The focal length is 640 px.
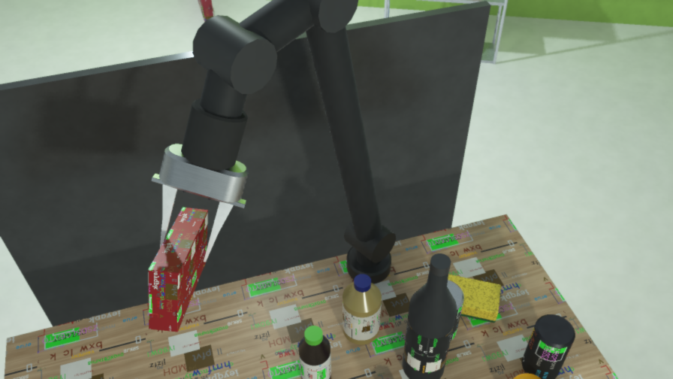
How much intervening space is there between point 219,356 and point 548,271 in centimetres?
129.8

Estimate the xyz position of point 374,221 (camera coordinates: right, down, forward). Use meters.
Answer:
(0.069, 0.058, 1.172)

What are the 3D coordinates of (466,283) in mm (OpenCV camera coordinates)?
(255, 183, 1249)

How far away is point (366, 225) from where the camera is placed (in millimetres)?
1171

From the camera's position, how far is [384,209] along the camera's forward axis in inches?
65.13

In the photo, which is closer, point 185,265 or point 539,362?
point 185,265

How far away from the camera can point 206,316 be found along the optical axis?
1.240 m

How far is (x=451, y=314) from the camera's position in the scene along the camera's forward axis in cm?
100.8

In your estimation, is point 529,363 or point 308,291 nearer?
point 529,363

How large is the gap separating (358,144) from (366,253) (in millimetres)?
297

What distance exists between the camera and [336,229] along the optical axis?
1.651 m

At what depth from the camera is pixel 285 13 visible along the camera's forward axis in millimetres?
759

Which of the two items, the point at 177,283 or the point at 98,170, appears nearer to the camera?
the point at 177,283

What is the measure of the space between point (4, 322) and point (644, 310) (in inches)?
78.34

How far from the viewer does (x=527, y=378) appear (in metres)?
1.075

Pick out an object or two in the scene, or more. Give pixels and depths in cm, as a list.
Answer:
- can [548, 347]: 105.6 cm
- box [177, 270]: 78.8 cm
- bottle [315, 355]: 105.8 cm

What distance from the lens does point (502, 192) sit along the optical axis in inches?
93.02

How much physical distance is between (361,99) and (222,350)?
0.591 meters
